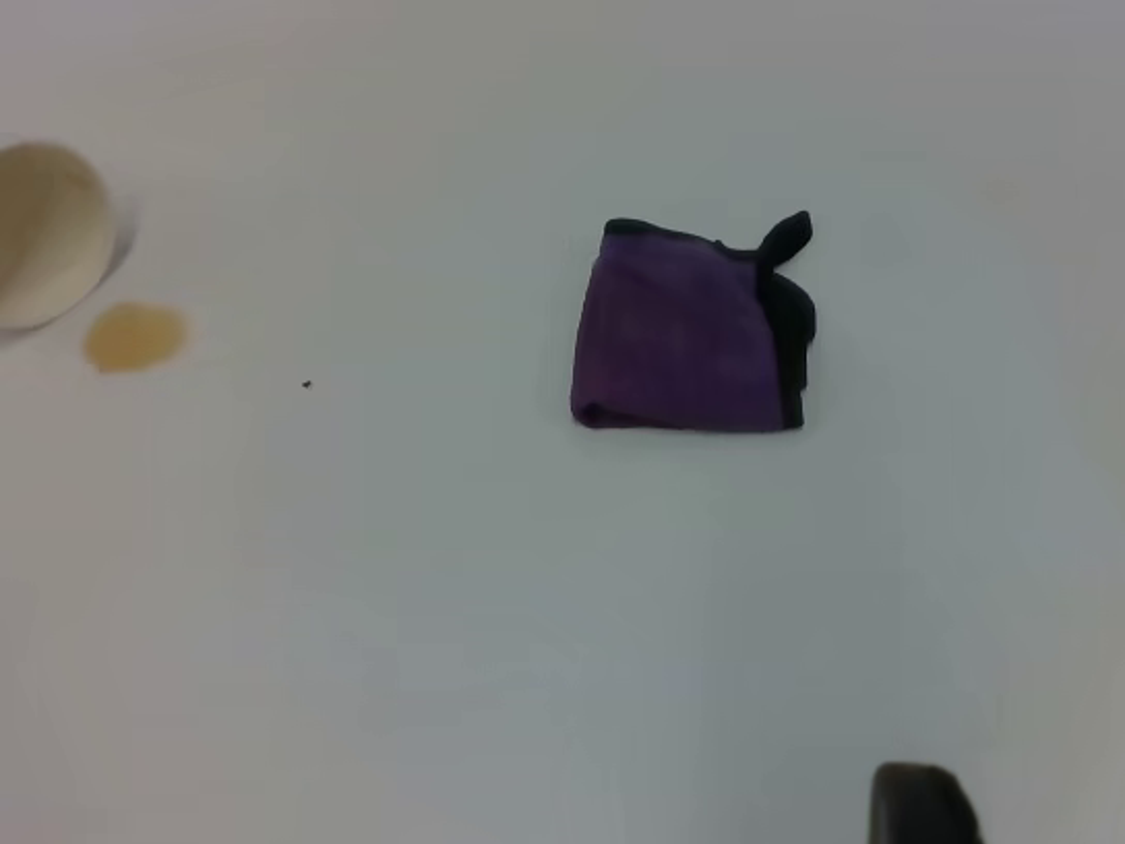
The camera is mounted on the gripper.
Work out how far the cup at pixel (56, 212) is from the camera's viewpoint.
The cup at pixel (56, 212) sits about 63.9 centimeters away.
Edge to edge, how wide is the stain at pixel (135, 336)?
Maybe 4.7 centimeters.
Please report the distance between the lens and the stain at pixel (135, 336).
The camera is 61.9 centimeters from the stain at pixel (135, 336).
